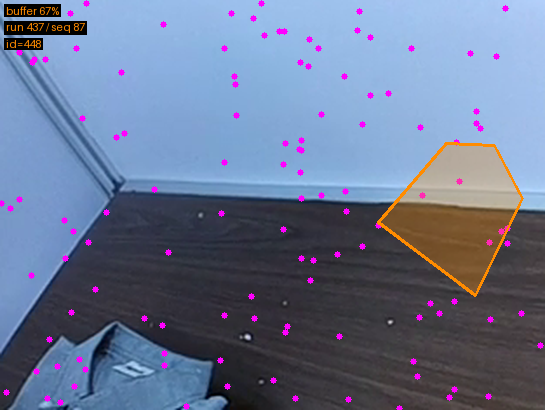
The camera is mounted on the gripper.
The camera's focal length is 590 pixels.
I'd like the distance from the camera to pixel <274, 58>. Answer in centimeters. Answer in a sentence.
From the look of it, pixel <274, 58> is 56.5 centimeters from the camera.
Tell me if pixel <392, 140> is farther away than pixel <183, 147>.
No
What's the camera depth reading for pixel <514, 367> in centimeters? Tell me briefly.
Pixel <514, 367> appears at a camera distance of 40.0 centimeters.
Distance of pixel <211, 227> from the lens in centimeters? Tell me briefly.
The camera sees pixel <211, 227> at a depth of 69.0 centimeters.
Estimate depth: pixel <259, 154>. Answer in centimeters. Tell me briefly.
From the lens, pixel <259, 154> is about 68.7 centimeters away.
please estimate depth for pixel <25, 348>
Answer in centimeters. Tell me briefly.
The distance from the camera to pixel <25, 348> is 68.9 centimeters.
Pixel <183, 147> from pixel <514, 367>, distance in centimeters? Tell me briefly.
Pixel <183, 147> and pixel <514, 367> sit about 50.0 centimeters from each other.
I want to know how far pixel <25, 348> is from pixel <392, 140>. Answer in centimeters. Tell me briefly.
The distance separating pixel <25, 348> and pixel <392, 140> is roughly 50.9 centimeters.
